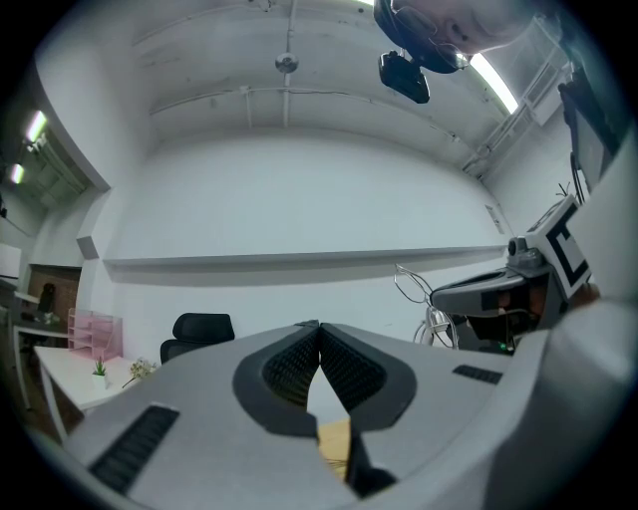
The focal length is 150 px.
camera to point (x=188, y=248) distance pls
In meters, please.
0.734
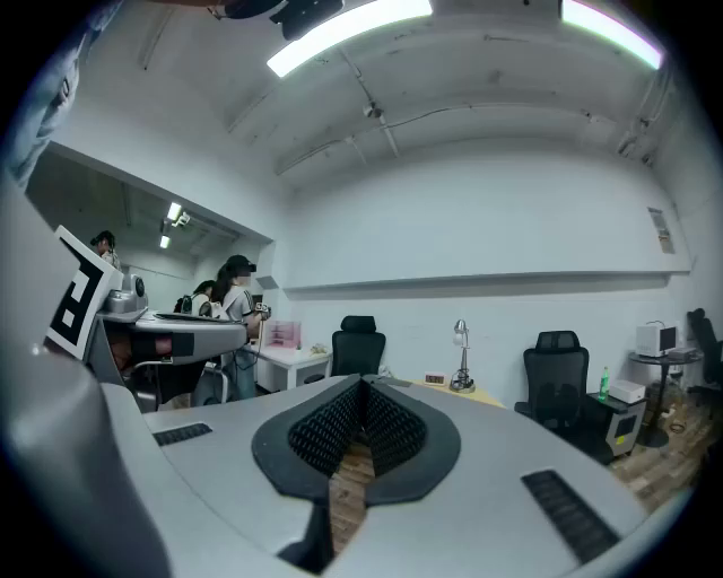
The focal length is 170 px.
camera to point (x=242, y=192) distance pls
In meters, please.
1.616
